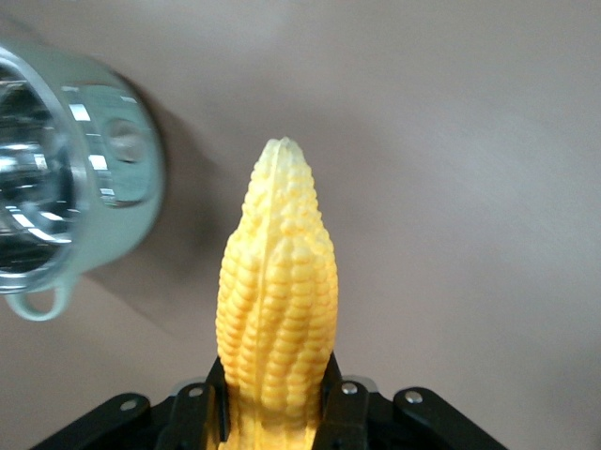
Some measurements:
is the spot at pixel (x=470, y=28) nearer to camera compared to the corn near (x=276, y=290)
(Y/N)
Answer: N
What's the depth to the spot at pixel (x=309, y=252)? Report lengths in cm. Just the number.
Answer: 11.4
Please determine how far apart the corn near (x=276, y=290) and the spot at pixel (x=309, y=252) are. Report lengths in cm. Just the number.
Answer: 1.5
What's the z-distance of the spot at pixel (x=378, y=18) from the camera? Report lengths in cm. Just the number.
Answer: 34.3
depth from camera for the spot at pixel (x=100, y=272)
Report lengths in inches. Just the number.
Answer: 19.1
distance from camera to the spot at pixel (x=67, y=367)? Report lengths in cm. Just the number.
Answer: 53.6
